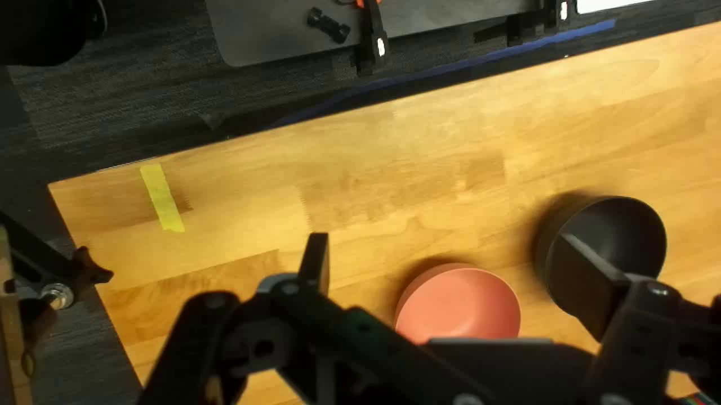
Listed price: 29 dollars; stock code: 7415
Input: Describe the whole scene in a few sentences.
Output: A light wooden table stands over a dark floor, with a pinkish-red bowl and a black bowl on it and a strip of yellow tape near one corner. Black mechanical parts cover much of the lower edge of the view. More dark equipment is visible beyond the table at the top and left.
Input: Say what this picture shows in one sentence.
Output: A wooden tabletop seen from above holds a pink bowl, a black bowl and a strip of yellow tape, with dark robot or gripper parts in the foreground.
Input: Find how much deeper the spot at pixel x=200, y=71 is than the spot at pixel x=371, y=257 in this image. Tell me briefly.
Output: 66.7 cm more distance.
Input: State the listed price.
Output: The listed price is 29 dollars.
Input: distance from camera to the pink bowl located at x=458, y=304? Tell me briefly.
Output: Around 59.8 cm.
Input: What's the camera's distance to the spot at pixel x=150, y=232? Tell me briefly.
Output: Estimated at 51.6 cm.
